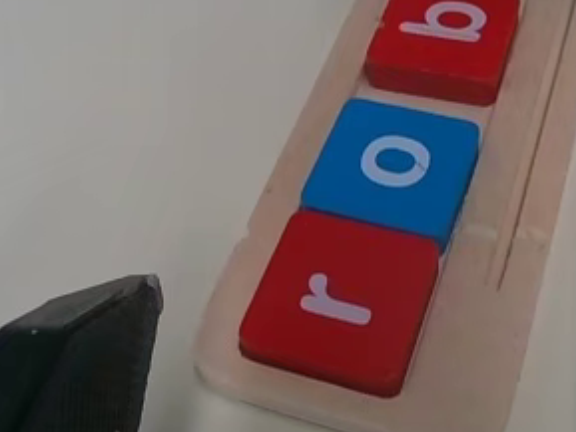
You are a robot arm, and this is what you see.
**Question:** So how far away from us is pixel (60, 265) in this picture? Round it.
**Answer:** approximately 17 cm

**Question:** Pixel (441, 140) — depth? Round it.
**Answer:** approximately 16 cm

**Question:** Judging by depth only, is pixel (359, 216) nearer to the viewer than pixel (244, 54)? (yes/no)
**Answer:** yes

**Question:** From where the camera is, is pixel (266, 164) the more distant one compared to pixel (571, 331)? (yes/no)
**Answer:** yes

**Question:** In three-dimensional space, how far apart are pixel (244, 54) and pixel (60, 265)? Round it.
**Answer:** approximately 7 cm

